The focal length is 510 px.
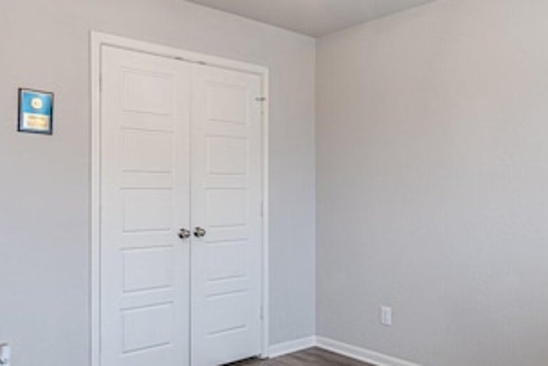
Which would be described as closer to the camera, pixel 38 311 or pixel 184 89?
pixel 38 311

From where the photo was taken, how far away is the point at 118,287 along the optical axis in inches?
122

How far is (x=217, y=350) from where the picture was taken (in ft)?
11.8

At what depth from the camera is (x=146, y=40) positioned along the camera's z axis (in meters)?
3.23

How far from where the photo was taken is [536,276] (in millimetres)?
2941

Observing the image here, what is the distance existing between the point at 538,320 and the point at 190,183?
225 cm

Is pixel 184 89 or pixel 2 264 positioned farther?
pixel 184 89

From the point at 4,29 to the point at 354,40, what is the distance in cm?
242

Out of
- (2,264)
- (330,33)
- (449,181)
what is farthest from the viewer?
(330,33)

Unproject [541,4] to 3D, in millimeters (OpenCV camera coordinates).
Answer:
(1487, -993, 2937)

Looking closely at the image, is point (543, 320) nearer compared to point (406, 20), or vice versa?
point (543, 320)

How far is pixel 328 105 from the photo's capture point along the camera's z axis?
4.13 metres

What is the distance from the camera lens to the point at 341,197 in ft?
13.1

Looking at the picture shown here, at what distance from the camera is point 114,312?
10.1ft

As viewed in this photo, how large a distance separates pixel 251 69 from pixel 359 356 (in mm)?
2278

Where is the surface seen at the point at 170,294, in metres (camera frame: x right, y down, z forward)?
(-0.69, 0.74, 3.35)

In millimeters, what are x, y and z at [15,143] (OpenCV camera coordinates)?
(-1385, -210, 2678)

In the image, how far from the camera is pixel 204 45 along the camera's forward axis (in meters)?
3.54

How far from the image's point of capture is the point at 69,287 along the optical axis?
9.40 feet

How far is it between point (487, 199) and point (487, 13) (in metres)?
1.12

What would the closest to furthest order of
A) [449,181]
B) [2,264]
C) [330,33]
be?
[2,264], [449,181], [330,33]

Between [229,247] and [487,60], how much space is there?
2080 mm

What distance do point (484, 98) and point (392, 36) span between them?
84cm
